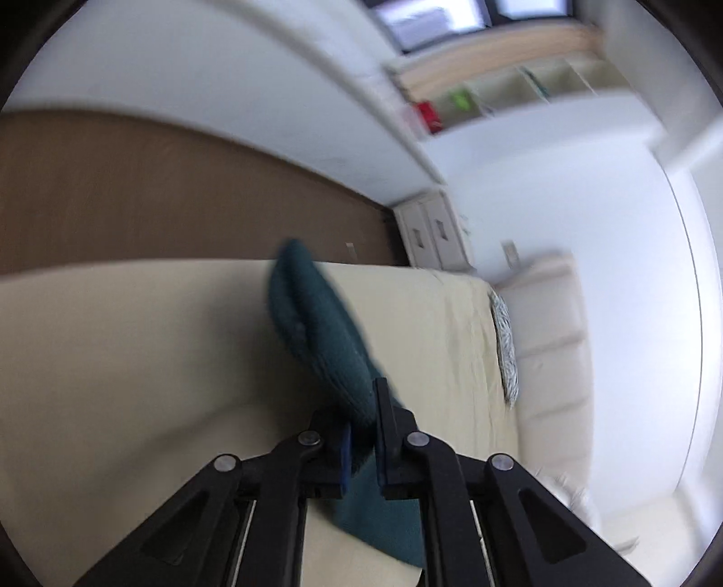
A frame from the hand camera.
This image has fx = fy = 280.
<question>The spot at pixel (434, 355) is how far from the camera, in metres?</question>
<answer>about 0.33m</answer>
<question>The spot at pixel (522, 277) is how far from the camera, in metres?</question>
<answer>about 1.51m</answer>
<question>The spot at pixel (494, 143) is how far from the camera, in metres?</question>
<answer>about 1.37m</answer>
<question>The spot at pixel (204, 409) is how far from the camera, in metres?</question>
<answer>about 0.10m</answer>
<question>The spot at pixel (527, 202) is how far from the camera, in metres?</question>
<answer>about 1.52m</answer>
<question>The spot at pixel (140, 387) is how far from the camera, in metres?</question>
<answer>about 0.08m</answer>
